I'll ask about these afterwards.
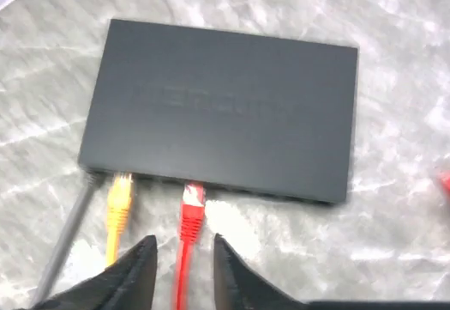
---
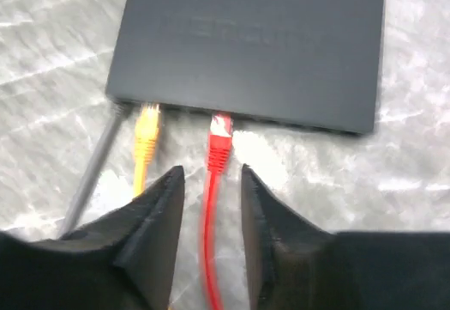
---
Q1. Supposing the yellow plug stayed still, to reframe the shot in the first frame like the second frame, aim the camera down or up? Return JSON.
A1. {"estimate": "down"}

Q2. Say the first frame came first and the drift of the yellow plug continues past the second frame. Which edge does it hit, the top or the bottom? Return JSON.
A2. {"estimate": "the top"}

